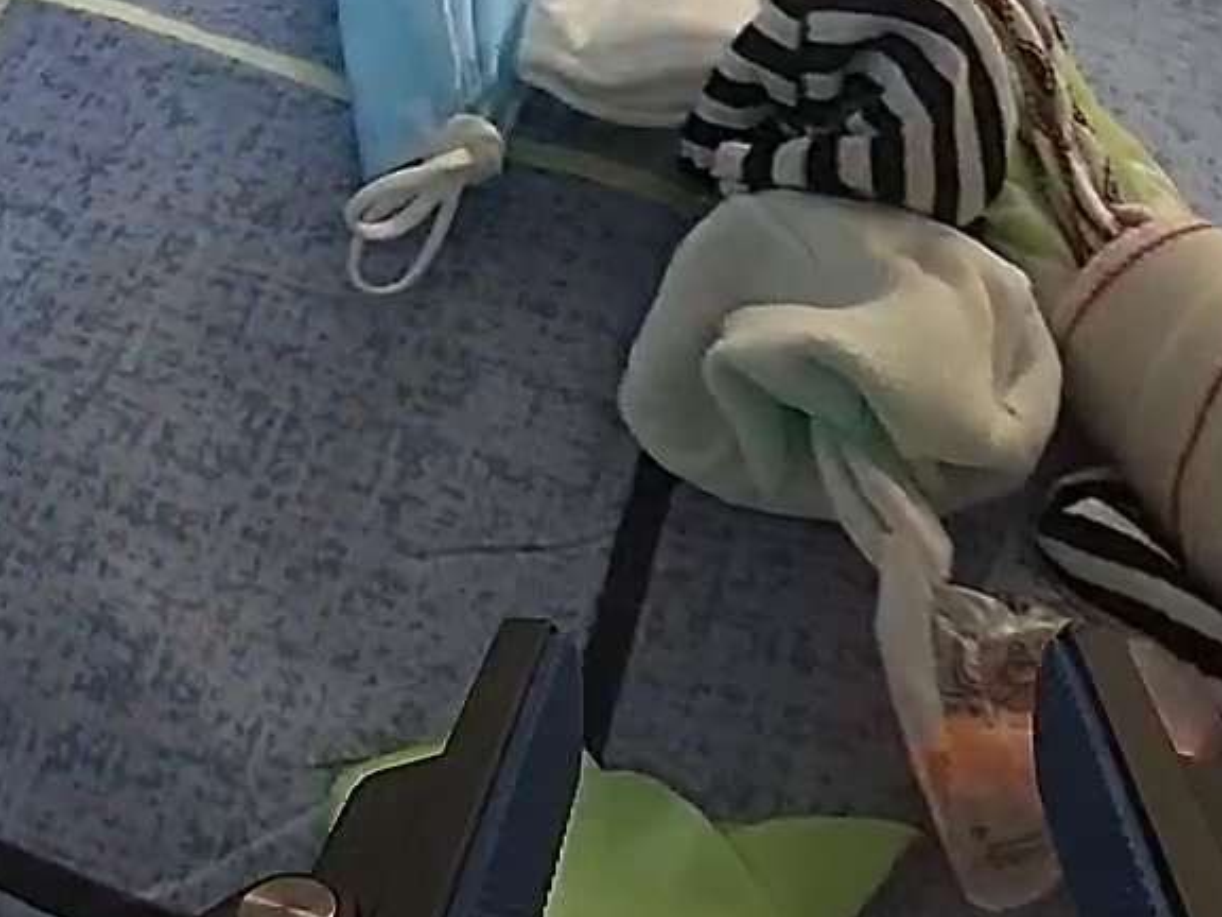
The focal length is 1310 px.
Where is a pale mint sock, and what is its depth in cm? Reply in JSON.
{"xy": [847, 366], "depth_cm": 17.5}
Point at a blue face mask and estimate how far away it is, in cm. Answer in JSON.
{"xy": [423, 7], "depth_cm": 23.0}
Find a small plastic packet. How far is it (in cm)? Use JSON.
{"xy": [974, 767], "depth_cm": 16.3}
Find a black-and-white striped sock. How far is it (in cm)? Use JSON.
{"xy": [870, 88], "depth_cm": 20.6}
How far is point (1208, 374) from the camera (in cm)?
20.0
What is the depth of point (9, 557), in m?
0.17
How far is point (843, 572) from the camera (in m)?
0.21
